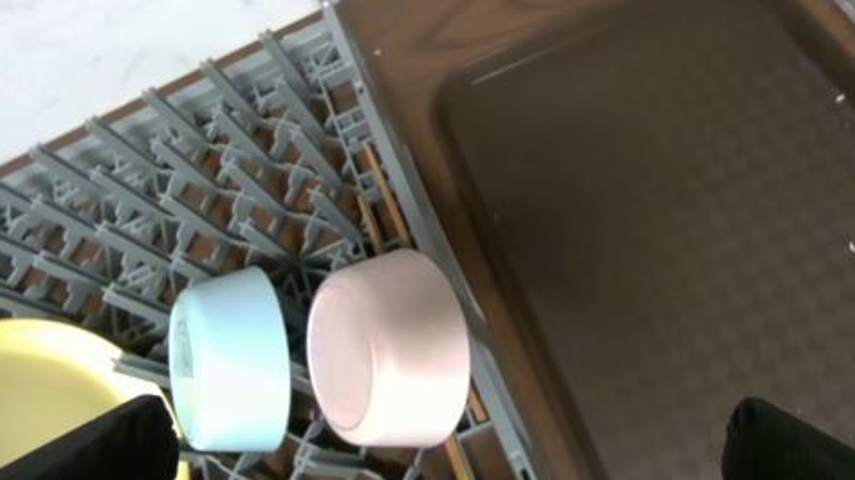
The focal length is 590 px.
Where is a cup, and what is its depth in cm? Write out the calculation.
Pixel: (390, 369)
Opposite edges: (388, 253), (388, 446)
Span in the image = 446 − 253 = 193 px
True span ≈ 10.5 cm
Distance = focal length × true span / span in the image = 590 × 10.5 / 193 = 32.1 cm
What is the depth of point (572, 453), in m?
0.370
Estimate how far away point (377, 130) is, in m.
0.389
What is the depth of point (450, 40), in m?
0.537
